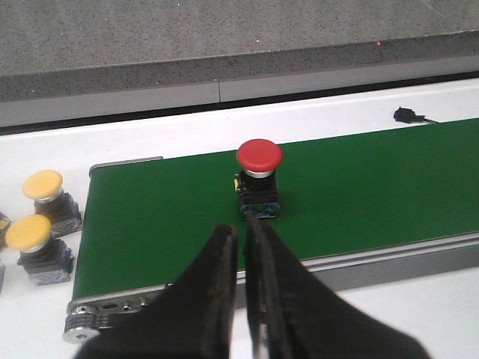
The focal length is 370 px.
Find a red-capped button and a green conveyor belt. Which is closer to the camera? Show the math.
Red-capped button: pixel (260, 155), depth ≈ 31.5 cm
Green conveyor belt: pixel (383, 188), depth ≈ 37.4 cm
Compare the depths: 31.5 < 37.4
Closer: red-capped button
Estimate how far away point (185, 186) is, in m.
0.382
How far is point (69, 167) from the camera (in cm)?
49.8
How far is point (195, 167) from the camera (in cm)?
40.0
